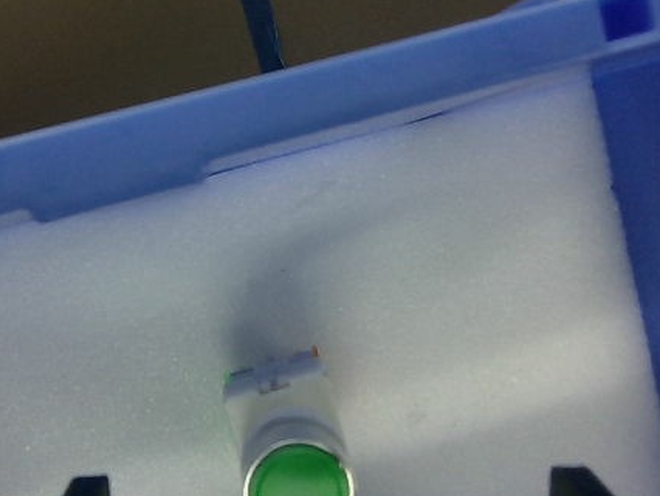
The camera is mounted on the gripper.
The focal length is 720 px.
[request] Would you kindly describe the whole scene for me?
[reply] The view looks down into a blue bin lined with a white, foam-like sheet. A light-coloured object with a round green top sits near the bottom of the view, with two dark gripper tips at the lower edge. Beyond the bin's rim is a dim brownish surface with a dark strip on it.
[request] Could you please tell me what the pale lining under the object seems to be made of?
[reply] It seems to be made of white foam.
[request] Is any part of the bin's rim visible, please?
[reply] Yes, part of the bin's rim is visible.
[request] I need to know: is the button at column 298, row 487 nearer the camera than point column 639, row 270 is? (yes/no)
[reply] yes
